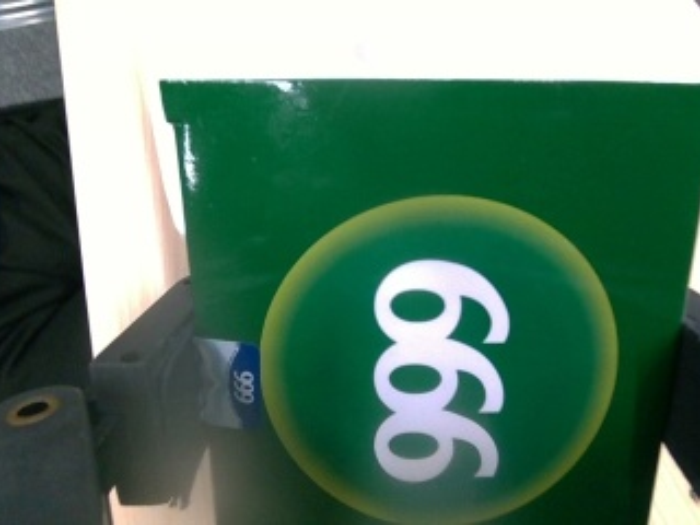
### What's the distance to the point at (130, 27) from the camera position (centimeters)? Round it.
roughly 44 cm

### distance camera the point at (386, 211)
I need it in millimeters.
roughly 68 mm

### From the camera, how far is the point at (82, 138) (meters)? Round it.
roughly 0.38 m

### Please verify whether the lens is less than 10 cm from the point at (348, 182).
yes

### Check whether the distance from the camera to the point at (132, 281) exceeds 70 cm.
no

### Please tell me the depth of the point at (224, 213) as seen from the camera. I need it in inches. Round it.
roughly 3 in

